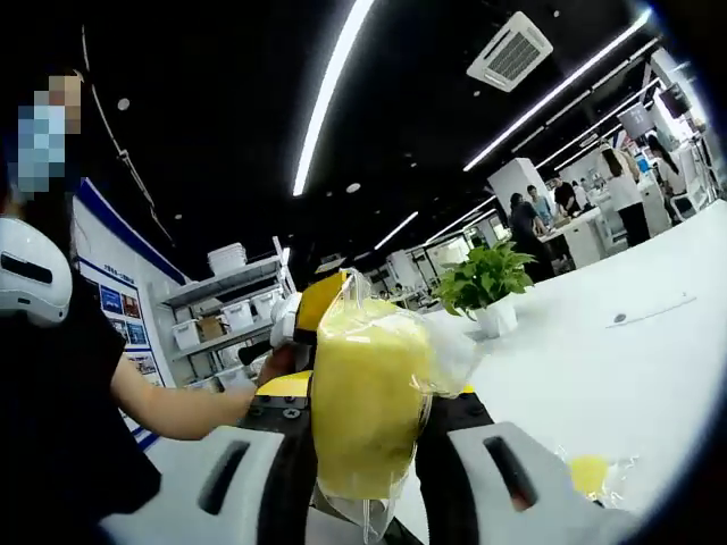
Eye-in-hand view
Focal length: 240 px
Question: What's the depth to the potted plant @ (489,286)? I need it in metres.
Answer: Depth: 0.674 metres.

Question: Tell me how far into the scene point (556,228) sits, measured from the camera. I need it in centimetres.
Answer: It's about 264.3 centimetres away.

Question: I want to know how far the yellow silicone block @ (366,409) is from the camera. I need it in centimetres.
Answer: I'd estimate 7.3 centimetres.

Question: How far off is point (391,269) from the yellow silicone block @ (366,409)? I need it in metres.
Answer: approx 5.618 metres

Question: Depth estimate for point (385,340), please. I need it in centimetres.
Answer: Approximately 8.0 centimetres.

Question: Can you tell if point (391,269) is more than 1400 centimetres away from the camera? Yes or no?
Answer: No

